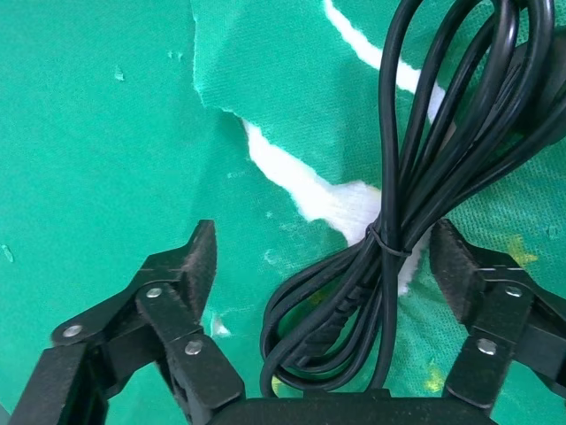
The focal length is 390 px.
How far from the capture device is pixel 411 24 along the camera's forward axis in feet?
0.473

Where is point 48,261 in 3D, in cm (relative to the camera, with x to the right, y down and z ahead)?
(-17.3, 3.6, 29.0)

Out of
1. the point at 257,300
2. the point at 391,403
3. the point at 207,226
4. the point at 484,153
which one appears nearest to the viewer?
the point at 391,403

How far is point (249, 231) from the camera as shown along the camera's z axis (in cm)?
20.3

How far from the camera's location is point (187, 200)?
8.57 inches

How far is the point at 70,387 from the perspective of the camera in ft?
0.269

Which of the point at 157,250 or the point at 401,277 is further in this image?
the point at 157,250

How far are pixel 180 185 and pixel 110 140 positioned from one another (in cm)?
5.4

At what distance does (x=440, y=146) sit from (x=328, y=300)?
0.254 ft

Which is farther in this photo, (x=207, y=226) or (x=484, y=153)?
(x=207, y=226)

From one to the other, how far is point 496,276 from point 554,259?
50 mm

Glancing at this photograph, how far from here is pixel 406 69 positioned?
14.8cm

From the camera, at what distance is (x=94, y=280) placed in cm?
27.0

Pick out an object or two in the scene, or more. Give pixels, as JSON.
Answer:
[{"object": "power cord", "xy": [420, 167]}]

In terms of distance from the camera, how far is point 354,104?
16.2cm

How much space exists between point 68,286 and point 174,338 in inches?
9.22

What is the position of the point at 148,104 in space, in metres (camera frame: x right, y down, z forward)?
(-0.073, -0.059, 0.213)

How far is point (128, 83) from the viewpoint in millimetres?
215
